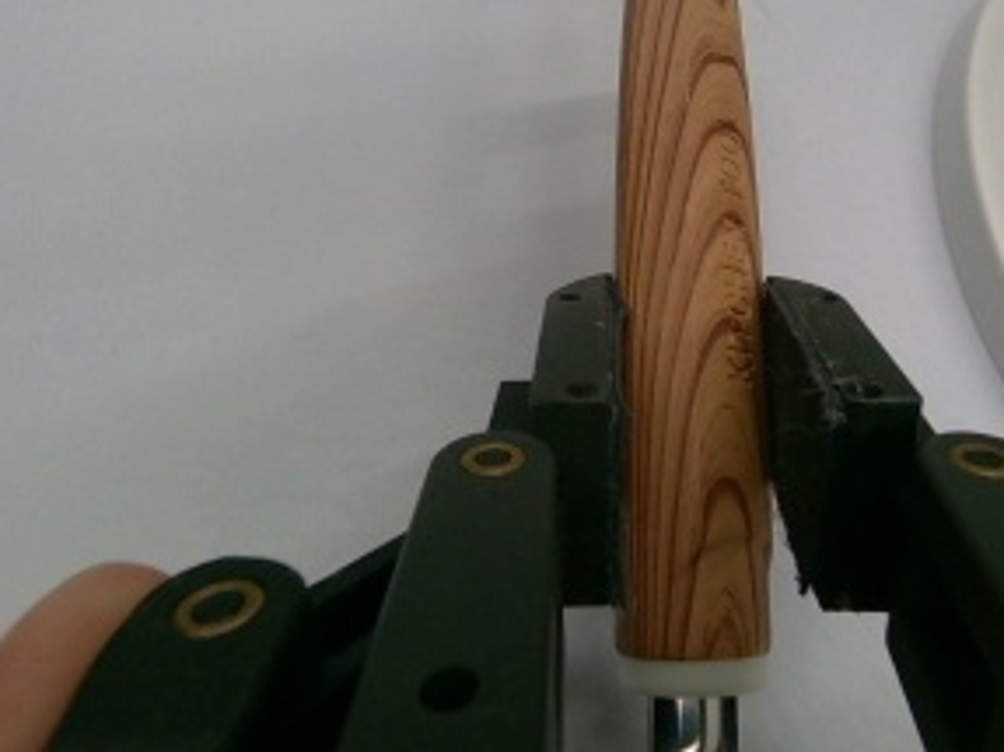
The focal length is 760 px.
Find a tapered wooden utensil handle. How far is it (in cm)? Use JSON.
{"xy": [697, 348], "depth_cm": 9.6}
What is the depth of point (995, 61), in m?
0.166
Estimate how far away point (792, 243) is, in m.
0.152
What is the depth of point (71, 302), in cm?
12.4
